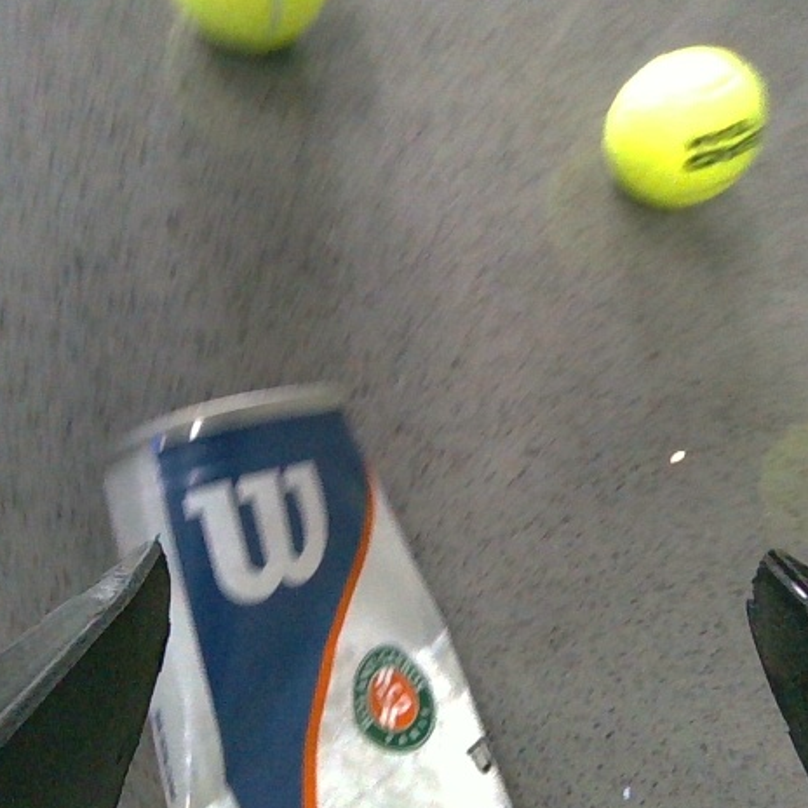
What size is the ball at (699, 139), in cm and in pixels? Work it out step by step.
True size ≈ 6.5 cm
Endpoints: (635, 75), (737, 177)
Apparent size = √((737 - 635)² + (177 - 75)²) = 144 px
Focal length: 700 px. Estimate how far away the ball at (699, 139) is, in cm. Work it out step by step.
Depth = focal length × true size / apparent size = 700 × 6.5 / 144 = 31.6 cm
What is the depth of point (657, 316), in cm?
33.1
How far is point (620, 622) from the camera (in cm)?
27.7
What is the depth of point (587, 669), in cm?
26.7
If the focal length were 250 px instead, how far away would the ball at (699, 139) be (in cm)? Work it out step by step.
Depth = focal length × true size / apparent size = 250 × 6.5 / 144 = 11.3 cm
